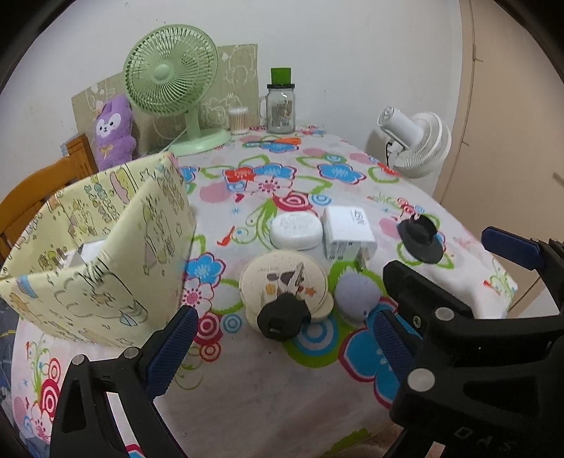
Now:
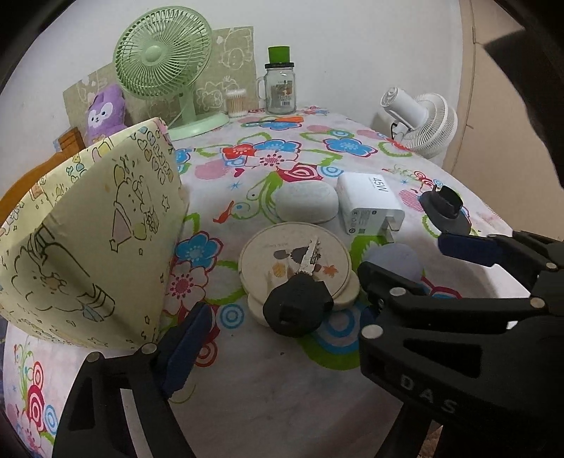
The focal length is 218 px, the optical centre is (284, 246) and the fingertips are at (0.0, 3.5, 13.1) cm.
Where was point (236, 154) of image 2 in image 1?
[237, 178]
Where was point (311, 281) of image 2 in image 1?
[294, 299]
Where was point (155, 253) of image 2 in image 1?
[172, 272]
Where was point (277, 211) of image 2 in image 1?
[271, 238]
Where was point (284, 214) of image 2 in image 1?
[277, 242]
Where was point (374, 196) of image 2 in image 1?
[352, 229]
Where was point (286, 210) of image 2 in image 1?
[278, 239]
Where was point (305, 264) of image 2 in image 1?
[291, 285]
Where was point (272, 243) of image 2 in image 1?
[266, 267]
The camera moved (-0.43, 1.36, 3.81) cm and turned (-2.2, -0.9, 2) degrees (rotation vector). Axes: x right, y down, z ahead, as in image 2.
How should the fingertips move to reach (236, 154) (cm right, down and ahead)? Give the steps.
Match in image 1: (237, 178)
Lens distortion: too large to triangulate
Estimated depth ≈ 28.7 cm
Right of the camera ≈ -6.8 cm
Down from the camera ≈ -13.1 cm
From the fingertips = (right, down, depth) - fingertips = (-6.8, -13.1, 28.7) - (0.0, 3.5, 13.1) = (-6.8, -16.6, 15.6) cm
If I closed now, would that point be between the fingertips? no
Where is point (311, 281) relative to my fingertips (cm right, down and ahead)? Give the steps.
Match in image 1: (294, 299)
Lens distortion: small
Without the rotation = (294, 299) rotated by (2.2, 0.9, -2) degrees = (299, 290)
Disparity in x = 299 - 311 = -12 px
Pixels from centre = 299 - 284 = 15 px
Depth = (focal length · move right - pixels from centre · move ahead) / disparity = (218 · (-0.43) - 15 · 3.81) / (-12) = (-93.74 - 57.15) / (-12) = -150.89 / (-12) = 12.6 cm
Right of the camera = (x - centre x) · depth / focal length = (311 - 284) · 12.6 / 218 = 1.6 cm
Down from the camera = (y - centre y) · depth / focal length = (281 - 246) · 12.6 / 218 = 2.0 cm
From the fingertips = (right, down, depth) - fingertips = (1.6, 2.0, 12.6) - (0.0, 3.5, 13.1) = (1.6, -1.5, -0.5) cm
If I closed now, would that point be between the fingertips? maybe
